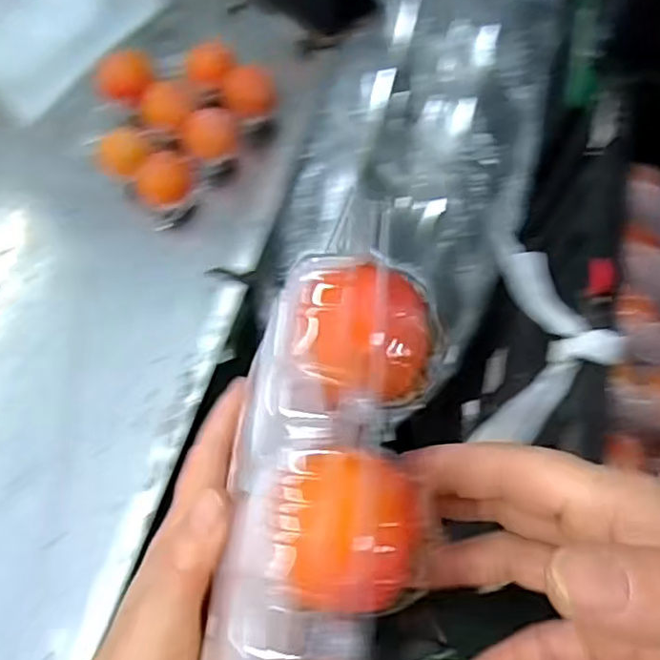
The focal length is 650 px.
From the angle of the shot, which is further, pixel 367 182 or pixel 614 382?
pixel 367 182

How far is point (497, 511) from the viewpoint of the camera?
0.759 ft

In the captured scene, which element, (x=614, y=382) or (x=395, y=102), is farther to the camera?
(x=395, y=102)

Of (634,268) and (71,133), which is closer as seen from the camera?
(634,268)

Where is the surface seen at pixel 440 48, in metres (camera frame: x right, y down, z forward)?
(0.112, -0.286, 0.665)

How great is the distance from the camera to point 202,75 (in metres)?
0.589

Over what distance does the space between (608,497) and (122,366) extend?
0.434 metres

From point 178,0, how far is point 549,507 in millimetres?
675

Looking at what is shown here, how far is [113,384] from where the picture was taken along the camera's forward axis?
1.749ft

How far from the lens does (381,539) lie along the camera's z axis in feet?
0.596

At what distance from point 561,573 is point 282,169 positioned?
0.518 m

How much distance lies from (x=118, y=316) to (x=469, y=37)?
451mm

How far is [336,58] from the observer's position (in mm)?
658

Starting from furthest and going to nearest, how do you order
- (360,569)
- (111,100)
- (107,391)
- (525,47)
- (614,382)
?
(525,47) → (111,100) → (107,391) → (614,382) → (360,569)

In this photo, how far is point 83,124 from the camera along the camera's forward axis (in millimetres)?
646

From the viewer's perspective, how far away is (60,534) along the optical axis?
491 mm

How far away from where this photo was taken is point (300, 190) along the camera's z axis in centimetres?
60.3

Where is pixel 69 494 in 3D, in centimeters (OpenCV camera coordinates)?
(-20.0, 12.6, 50.0)

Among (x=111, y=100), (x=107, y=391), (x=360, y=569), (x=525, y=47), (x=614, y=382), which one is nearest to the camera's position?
(x=360, y=569)

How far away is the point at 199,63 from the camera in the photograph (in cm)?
58.6

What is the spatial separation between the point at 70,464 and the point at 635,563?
0.461 meters

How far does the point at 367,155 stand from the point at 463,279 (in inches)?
6.00

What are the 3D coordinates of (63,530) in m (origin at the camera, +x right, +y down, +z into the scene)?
(-0.201, 0.152, 0.492)
